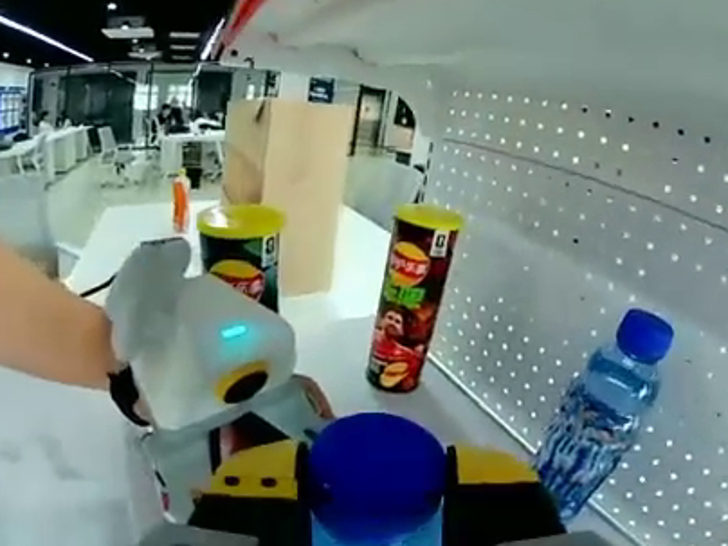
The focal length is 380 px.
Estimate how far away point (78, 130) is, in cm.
458.1
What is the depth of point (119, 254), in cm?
99.0
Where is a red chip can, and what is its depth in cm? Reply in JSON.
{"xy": [427, 231], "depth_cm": 35.1}
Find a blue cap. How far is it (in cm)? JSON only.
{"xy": [375, 462], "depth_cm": 8.8}
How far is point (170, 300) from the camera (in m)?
0.14
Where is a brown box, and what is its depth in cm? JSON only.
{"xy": [287, 146], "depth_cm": 79.9}
